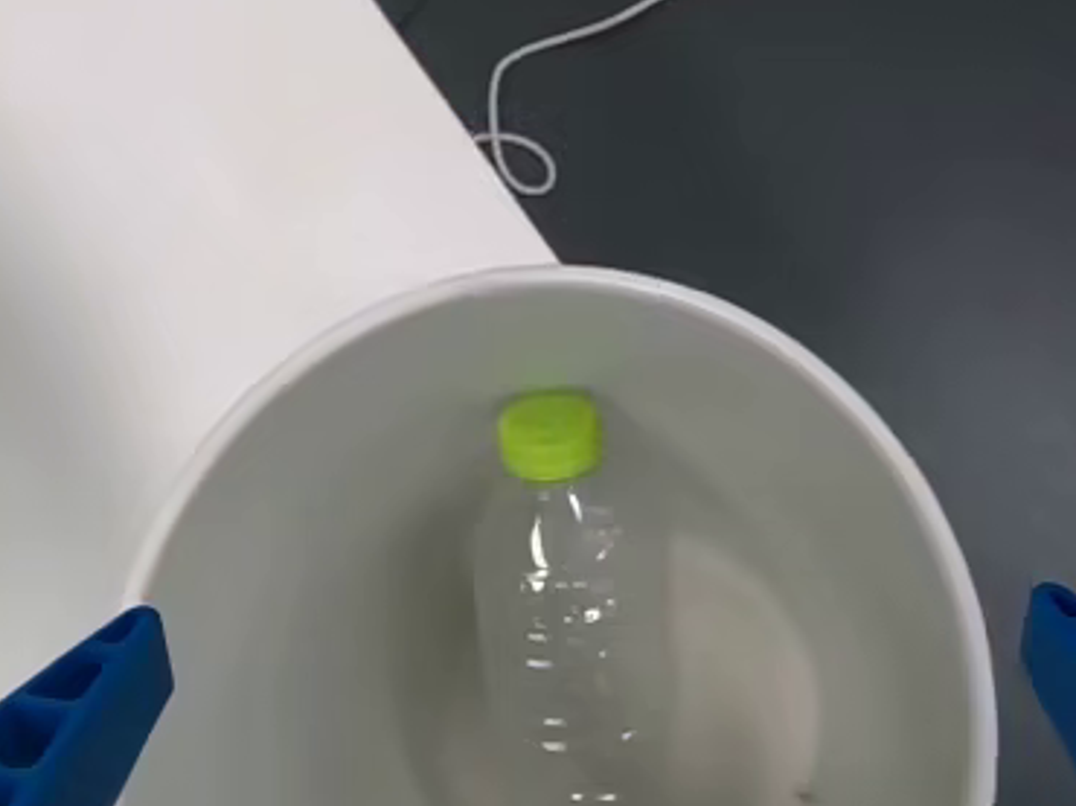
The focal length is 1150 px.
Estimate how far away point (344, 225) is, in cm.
57.8
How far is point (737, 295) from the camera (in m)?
1.328
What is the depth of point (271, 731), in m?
0.332
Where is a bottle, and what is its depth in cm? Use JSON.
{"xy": [568, 571], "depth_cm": 35.1}
